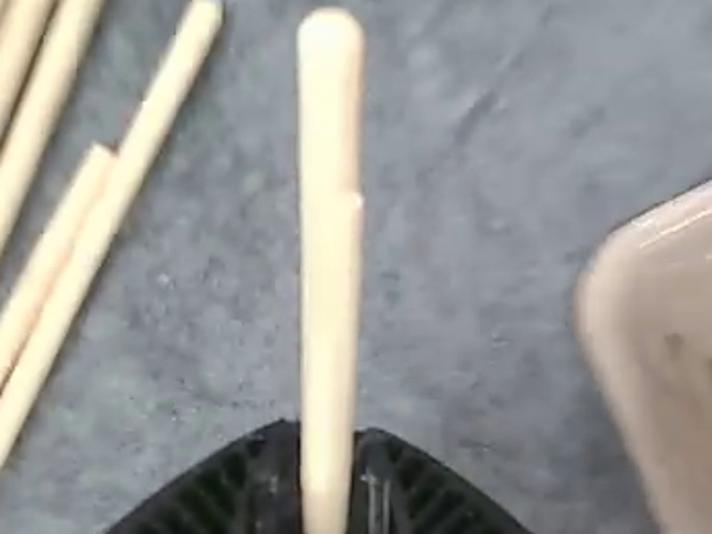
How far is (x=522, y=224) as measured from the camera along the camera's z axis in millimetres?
190

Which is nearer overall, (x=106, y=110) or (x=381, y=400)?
(x=106, y=110)

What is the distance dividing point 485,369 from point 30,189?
0.316 ft

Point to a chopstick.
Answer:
[330,199]

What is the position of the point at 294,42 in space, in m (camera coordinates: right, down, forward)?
(-0.011, -0.041, 0.174)

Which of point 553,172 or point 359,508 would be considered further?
point 553,172

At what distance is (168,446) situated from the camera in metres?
0.19

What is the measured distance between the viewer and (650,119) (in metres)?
0.19

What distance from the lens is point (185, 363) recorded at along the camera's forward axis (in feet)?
0.61

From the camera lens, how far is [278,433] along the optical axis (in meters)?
0.13

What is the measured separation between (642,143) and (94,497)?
0.13 metres

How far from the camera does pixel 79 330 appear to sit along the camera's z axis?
7.10 inches

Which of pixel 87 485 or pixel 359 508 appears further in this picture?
pixel 87 485

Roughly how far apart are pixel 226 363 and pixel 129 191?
0.127ft

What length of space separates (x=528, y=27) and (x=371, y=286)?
0.193 feet

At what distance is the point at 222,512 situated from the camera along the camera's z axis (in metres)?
0.11

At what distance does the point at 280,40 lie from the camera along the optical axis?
17.4 cm

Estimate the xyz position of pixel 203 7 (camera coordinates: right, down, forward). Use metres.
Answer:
(-0.027, -0.046, 0.168)
